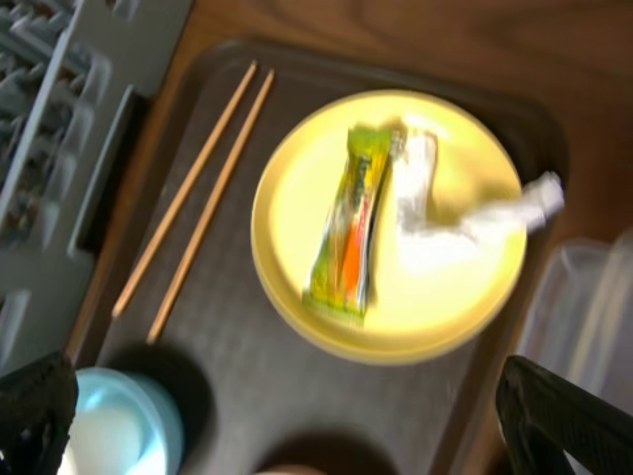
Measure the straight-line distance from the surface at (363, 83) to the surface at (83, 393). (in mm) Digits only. 314
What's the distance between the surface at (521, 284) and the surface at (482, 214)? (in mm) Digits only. 60
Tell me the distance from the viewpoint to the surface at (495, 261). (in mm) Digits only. 290
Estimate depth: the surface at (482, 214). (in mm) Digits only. 275
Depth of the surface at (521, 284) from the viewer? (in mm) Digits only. 295
